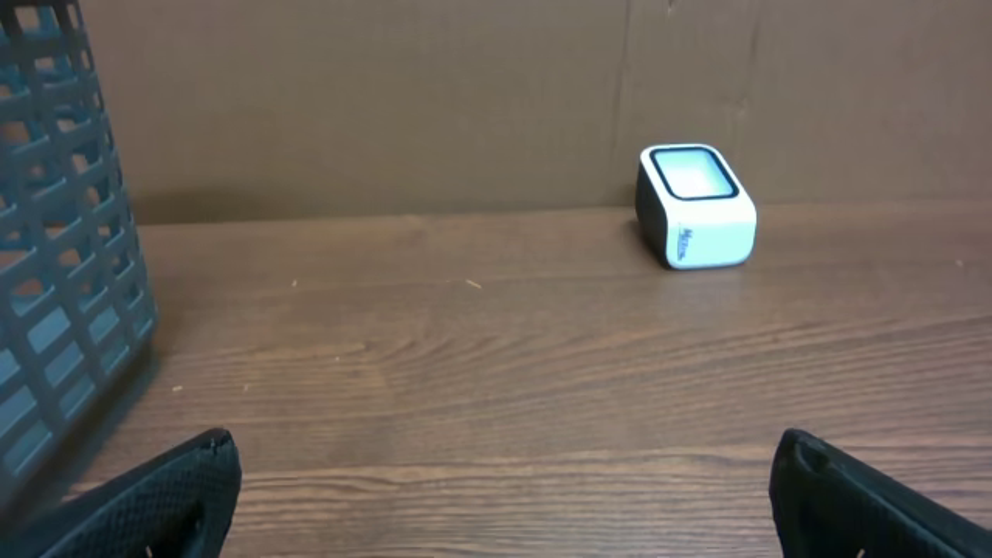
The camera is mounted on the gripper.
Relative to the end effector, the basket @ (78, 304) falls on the left.
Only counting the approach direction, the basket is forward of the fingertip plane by 18.0 centimeters.
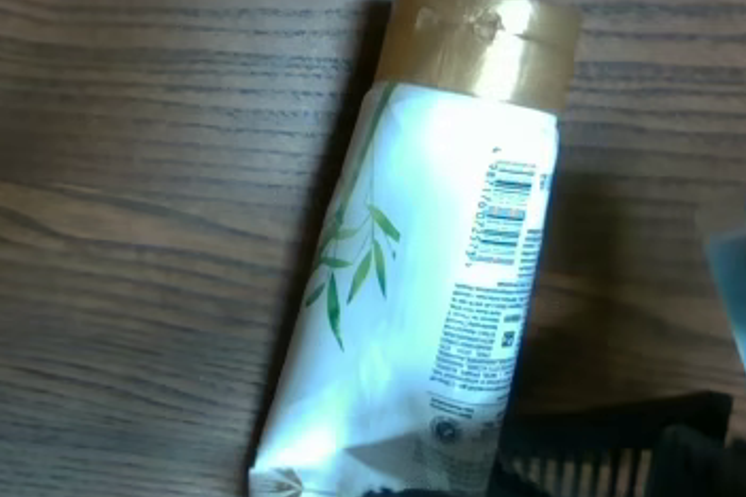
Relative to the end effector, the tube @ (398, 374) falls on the right.
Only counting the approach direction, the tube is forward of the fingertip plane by 7.5 centimeters.
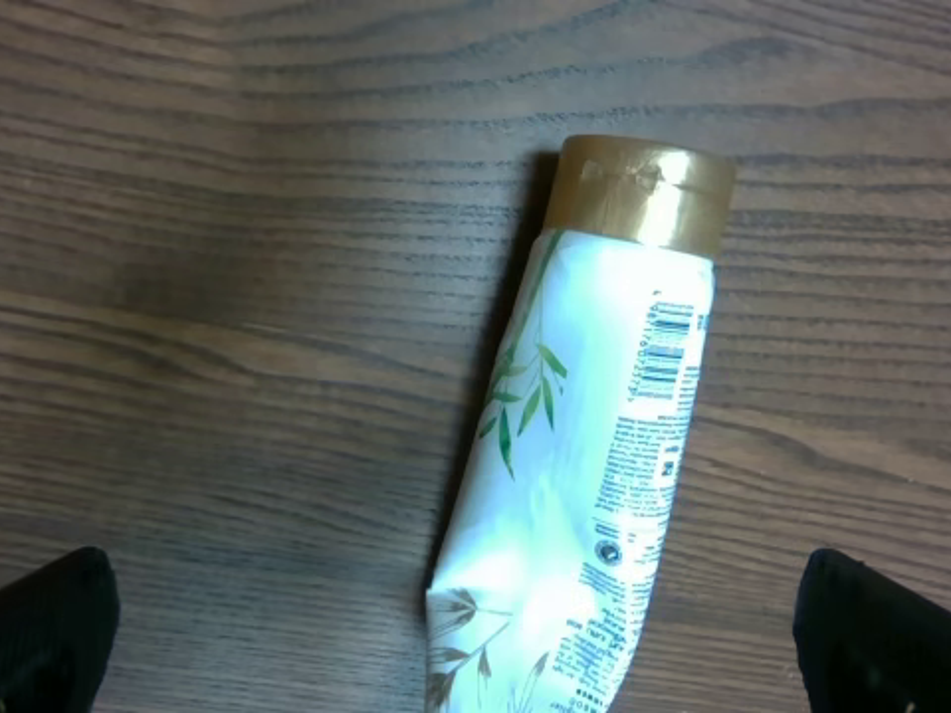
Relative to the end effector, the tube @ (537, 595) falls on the right.
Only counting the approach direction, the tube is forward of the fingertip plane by 7.2 centimeters.
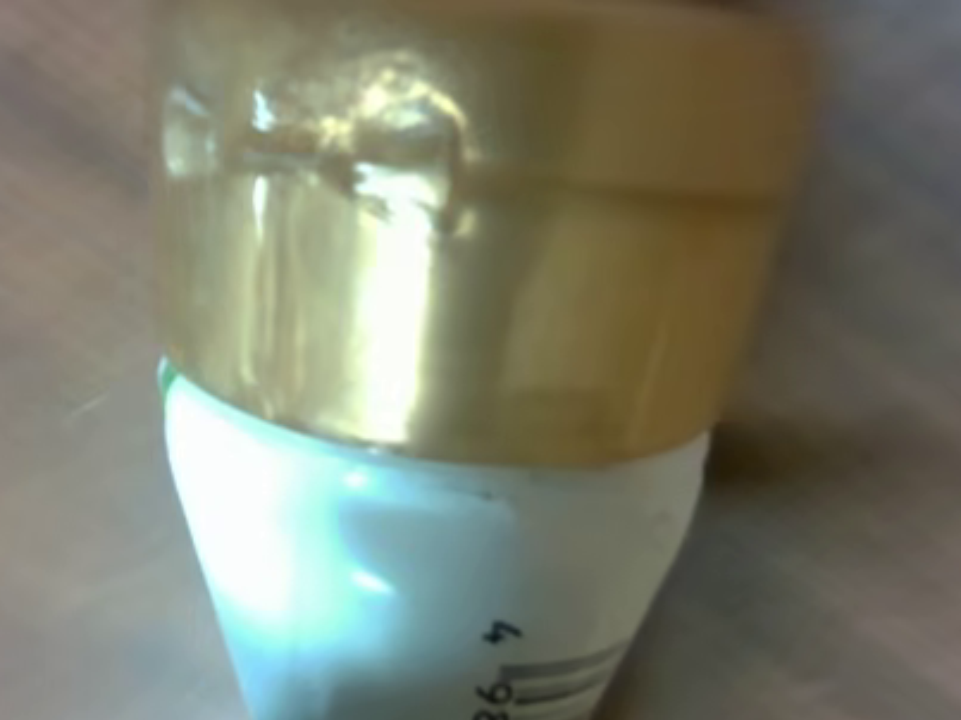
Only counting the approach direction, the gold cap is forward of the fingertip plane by 1.9 centimeters.
